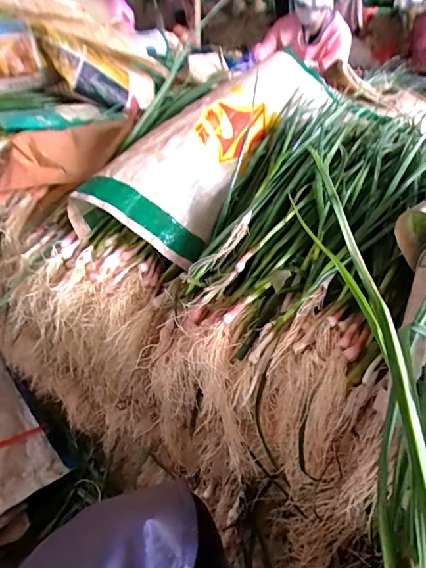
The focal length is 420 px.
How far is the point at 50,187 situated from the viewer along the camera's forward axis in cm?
70.4

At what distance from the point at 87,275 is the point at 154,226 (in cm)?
11.4

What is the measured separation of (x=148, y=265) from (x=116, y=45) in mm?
631

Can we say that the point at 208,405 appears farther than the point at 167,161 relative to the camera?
No

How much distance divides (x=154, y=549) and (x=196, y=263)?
1.014 feet

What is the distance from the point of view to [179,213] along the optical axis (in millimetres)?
588

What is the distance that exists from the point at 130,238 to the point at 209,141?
0.186m

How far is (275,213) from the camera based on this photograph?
20.84 inches

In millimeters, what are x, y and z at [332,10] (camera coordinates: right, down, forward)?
(501, -1142, 1751)

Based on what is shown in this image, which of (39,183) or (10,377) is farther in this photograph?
(10,377)

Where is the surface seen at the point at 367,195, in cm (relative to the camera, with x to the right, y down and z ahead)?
(18.6, -10.7, 50.8)

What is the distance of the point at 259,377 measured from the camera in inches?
16.37

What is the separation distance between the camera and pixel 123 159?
59.7cm

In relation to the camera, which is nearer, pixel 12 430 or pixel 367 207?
pixel 367 207

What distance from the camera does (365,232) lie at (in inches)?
17.96

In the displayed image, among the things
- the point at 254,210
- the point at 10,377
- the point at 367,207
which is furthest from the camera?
the point at 10,377

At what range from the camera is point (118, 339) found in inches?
21.29

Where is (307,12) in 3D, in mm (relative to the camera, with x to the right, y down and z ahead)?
(390, -1116, 1723)

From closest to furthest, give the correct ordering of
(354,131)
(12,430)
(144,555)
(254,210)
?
(144,555), (254,210), (354,131), (12,430)

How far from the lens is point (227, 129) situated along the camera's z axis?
25.05 inches

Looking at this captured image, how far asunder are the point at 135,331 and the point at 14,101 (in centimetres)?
78.4

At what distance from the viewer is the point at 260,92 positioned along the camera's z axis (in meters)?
0.651

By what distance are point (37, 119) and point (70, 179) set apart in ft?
0.844
